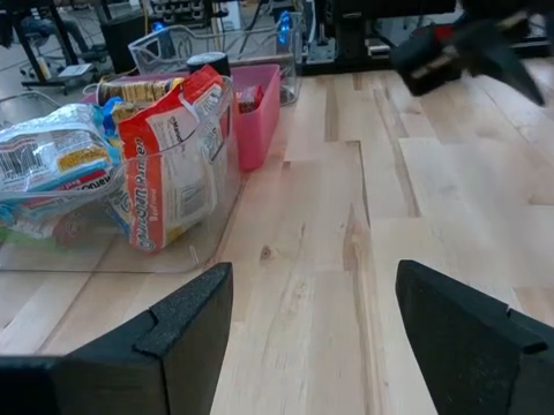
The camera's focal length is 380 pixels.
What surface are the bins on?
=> They are on a light wooden tabletop.
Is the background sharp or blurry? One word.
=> Blurry
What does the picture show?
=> A gripper's two dark fingers reach over a wooden table, with a clear bin of packaged goods and a pink bin on the left and dark equipment in the background.
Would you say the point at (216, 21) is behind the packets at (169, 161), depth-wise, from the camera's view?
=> yes
